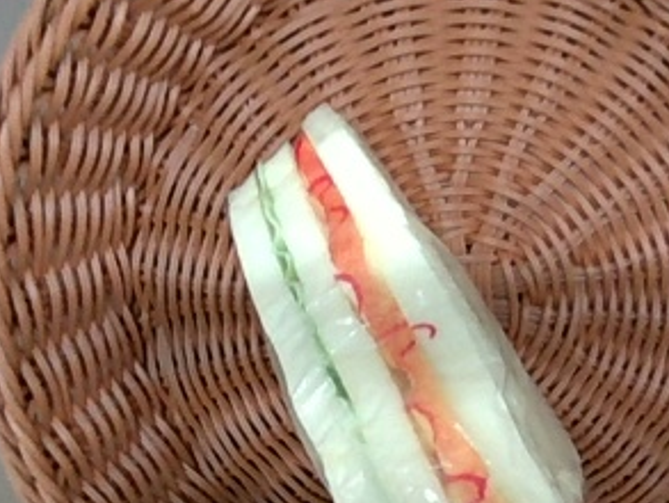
- Checking: how far is the point at (259, 106) from my camera right now?
(A) 5.7 inches
(B) 11.6 inches
- (B) 11.6 inches
- How far away from the viewer does the point at (629, 5) sit?
(A) 5.0 inches
(B) 11.0 inches
- (B) 11.0 inches
- what is distance of the point at (181, 293) to the camera
(A) 6.9 inches
(B) 2.3 inches
(C) 4.0 inches
(D) 12.1 inches
- (D) 12.1 inches
- Give me the direct distance from the point at (629, 5) to the point at (215, 446).
(A) 8.0 inches
(B) 15.1 inches
- (A) 8.0 inches
- What's the range from the camera to the point at (539, 165)?
(A) 5.5 inches
(B) 11.2 inches
(C) 22.8 inches
- (B) 11.2 inches
- Checking: how far is the point at (213, 430) from the point at (539, 165)?
(A) 9.2 inches
(B) 5.7 inches
(C) 2.2 inches
(D) 3.5 inches
- (B) 5.7 inches
- I want to know how far the point at (407, 193) is from the camera.
(A) 24.5 inches
(B) 5.4 inches
(C) 11.5 inches
- (C) 11.5 inches
